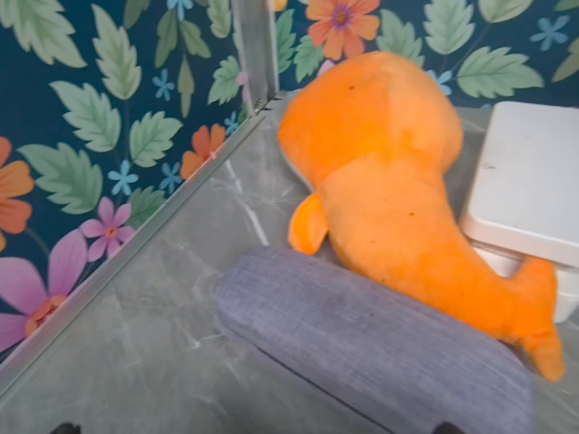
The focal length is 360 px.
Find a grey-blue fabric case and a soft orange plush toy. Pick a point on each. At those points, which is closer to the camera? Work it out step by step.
Grey-blue fabric case: at (404, 363), depth: about 15.6 cm
Soft orange plush toy: at (369, 129), depth: about 22.1 cm
Comparison: 15.6 < 22.1
Closer to the camera: grey-blue fabric case
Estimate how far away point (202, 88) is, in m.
0.409
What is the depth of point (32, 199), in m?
0.272
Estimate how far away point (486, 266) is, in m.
0.182
